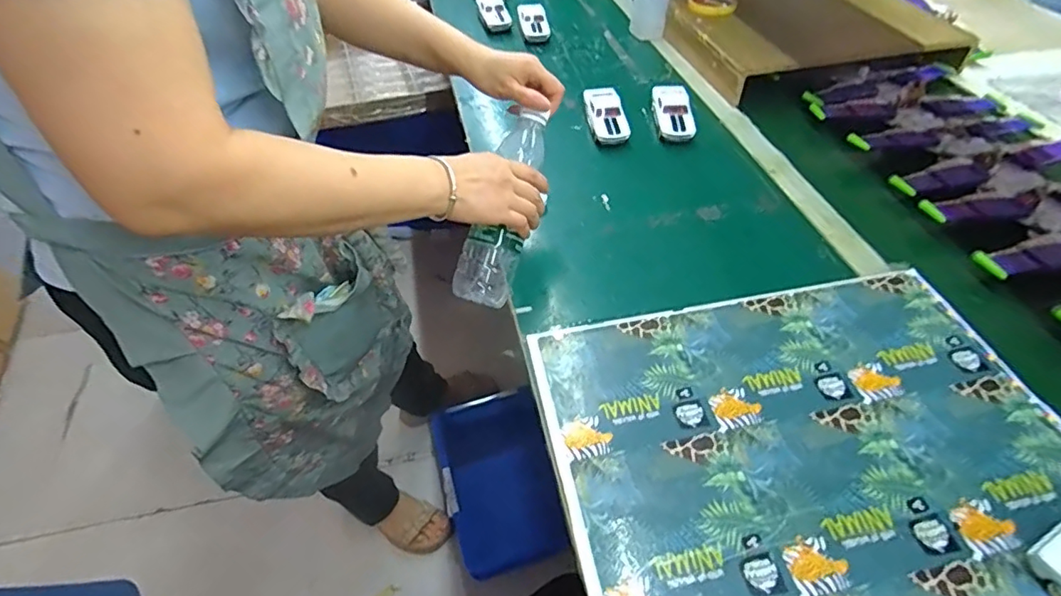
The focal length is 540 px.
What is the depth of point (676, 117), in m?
0.80
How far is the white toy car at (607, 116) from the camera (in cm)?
81.2
